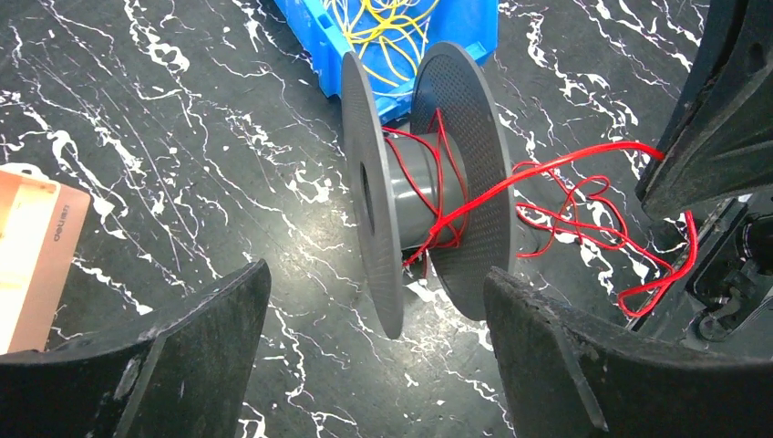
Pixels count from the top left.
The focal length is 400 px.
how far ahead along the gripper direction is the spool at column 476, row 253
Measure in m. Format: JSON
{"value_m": 0.062}
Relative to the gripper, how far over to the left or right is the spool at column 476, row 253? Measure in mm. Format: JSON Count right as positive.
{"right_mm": 63}
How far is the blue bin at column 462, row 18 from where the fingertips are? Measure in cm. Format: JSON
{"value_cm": 31.6}
